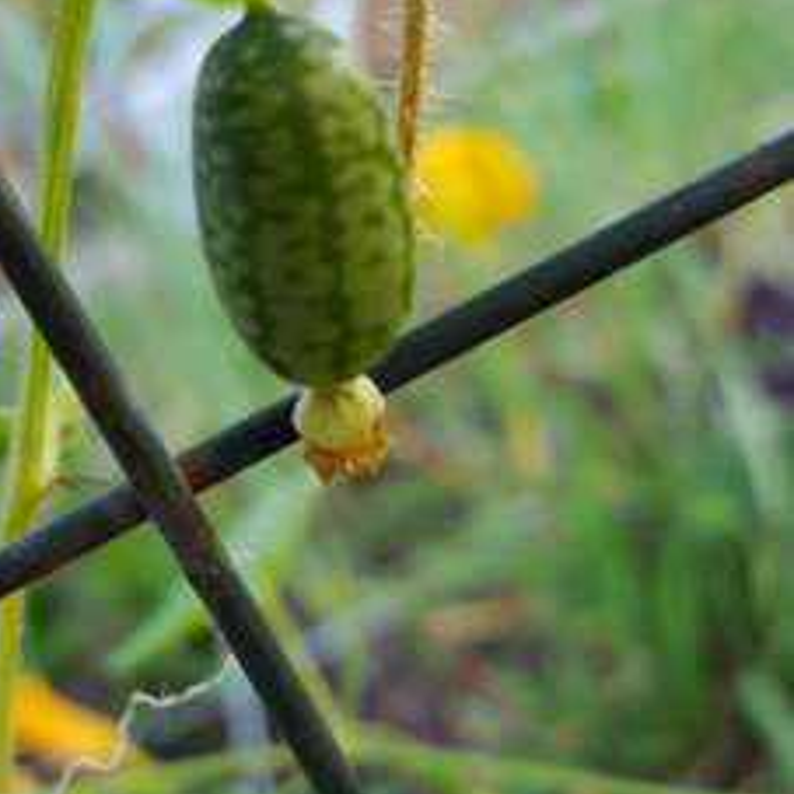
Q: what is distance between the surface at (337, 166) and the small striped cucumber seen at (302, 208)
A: Estimated: 0.3 cm.
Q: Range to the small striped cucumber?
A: Looks like 14.7 cm.
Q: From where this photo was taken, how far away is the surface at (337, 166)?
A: About 14.8 cm from the camera.
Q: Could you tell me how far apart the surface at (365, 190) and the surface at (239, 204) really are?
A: Roughly 0.8 cm in a straight line.
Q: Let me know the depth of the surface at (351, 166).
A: The surface at (351, 166) sits about 14.8 cm away.
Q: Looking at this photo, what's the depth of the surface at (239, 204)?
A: About 14.8 cm from the camera.
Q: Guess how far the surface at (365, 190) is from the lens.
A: Somewhere near 14.8 cm.
